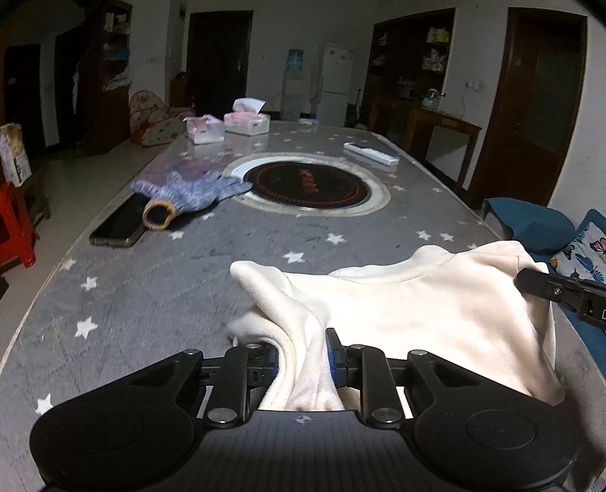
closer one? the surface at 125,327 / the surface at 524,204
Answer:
The surface at 125,327
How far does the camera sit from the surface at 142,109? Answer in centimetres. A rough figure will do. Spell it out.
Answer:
Three hundred five centimetres
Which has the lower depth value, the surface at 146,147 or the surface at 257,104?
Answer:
The surface at 257,104
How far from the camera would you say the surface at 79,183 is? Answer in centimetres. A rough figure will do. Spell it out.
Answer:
Two hundred one centimetres
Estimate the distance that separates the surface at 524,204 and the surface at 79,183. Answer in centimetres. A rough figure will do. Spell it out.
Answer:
Three hundred forty-five centimetres
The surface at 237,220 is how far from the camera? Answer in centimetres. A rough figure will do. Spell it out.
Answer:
Thirty-six centimetres
